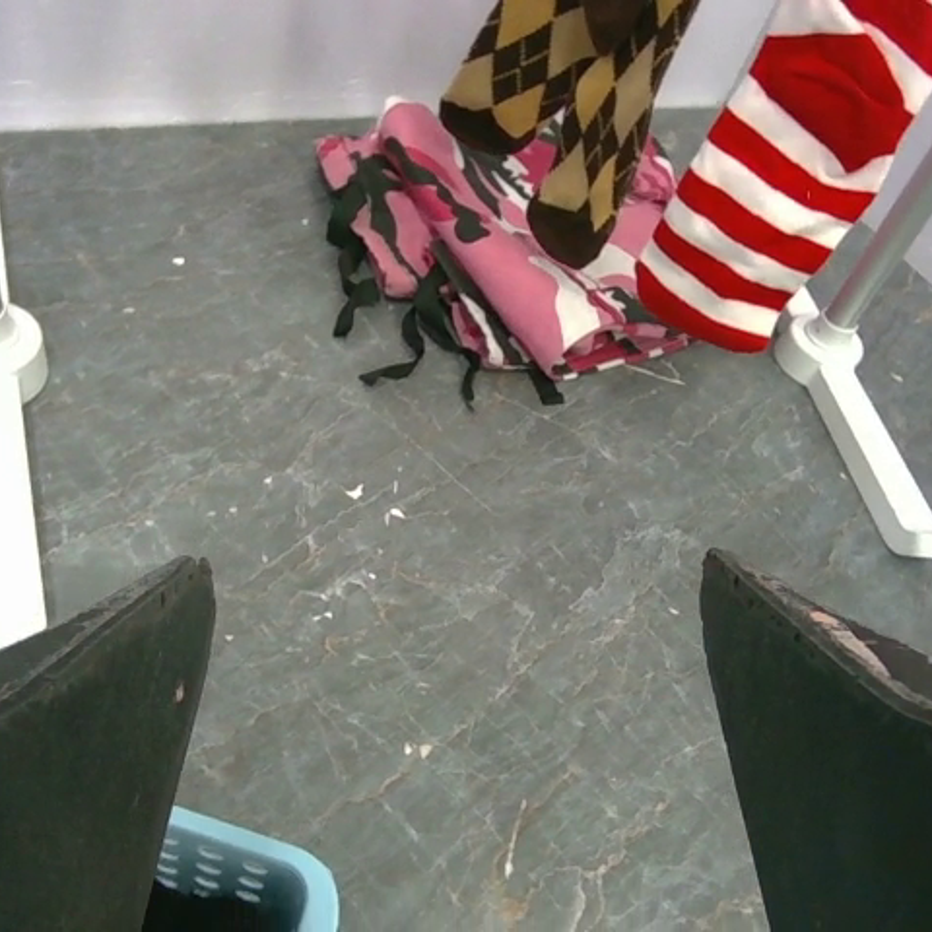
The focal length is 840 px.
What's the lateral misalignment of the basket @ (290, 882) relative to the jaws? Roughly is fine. 53 millimetres to the left
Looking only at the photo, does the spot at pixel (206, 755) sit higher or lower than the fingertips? lower
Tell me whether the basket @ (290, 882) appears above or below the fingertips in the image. below
